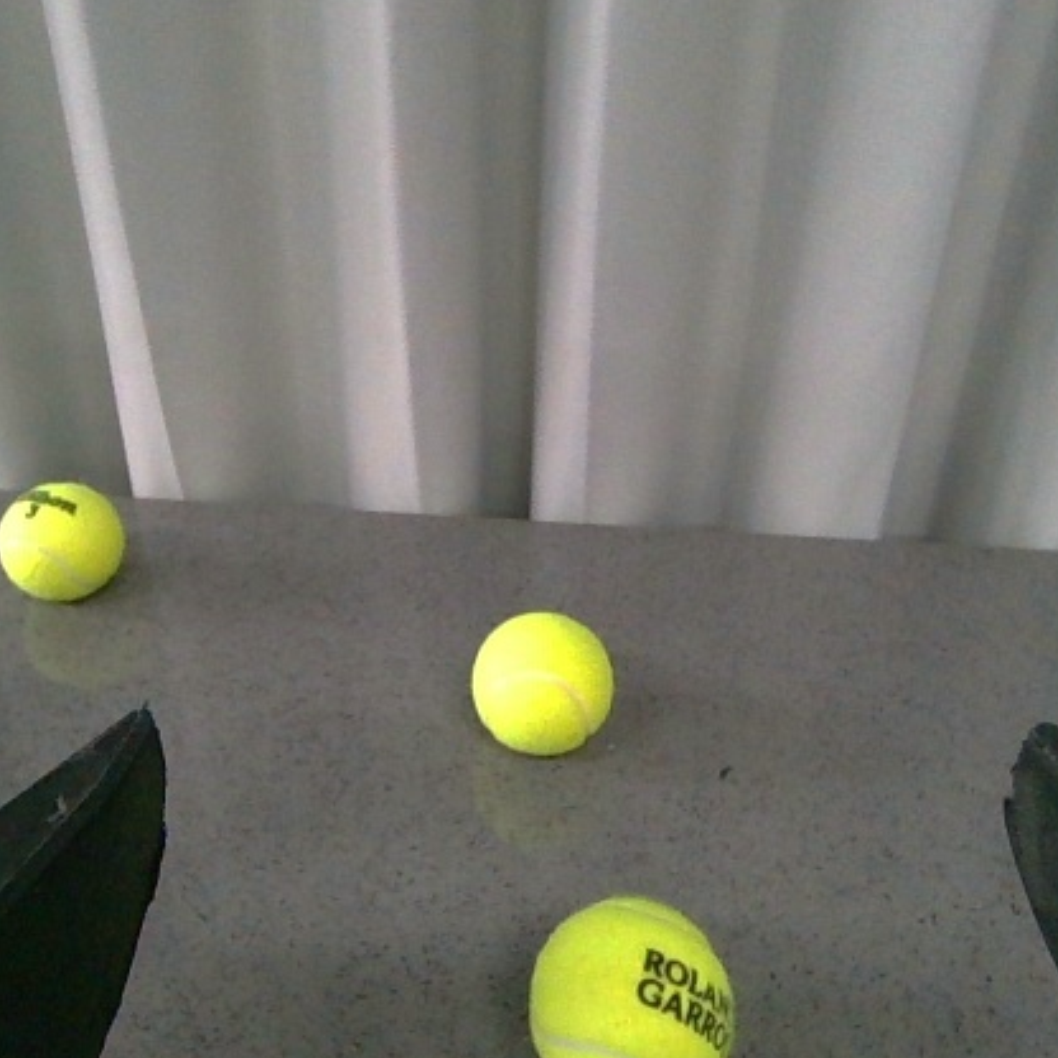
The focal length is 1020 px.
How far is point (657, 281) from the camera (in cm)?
60.9
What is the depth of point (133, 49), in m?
0.552
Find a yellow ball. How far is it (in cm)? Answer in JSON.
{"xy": [629, 982], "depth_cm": 32.2}
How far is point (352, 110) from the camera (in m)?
0.565
